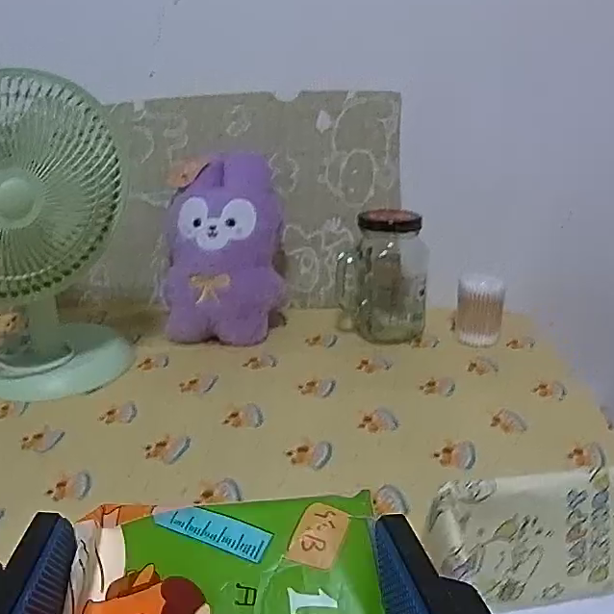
Viewed from the camera, which direction does the green fan move if it trades places with the purple plush: right or left? right
A guess about which side of the green fan the purple plush is on turned out incorrect. Which side was guessed, left or right? left
Reading the picture downward from its upper edge, which comes last, the purple plush or the green fan? the purple plush
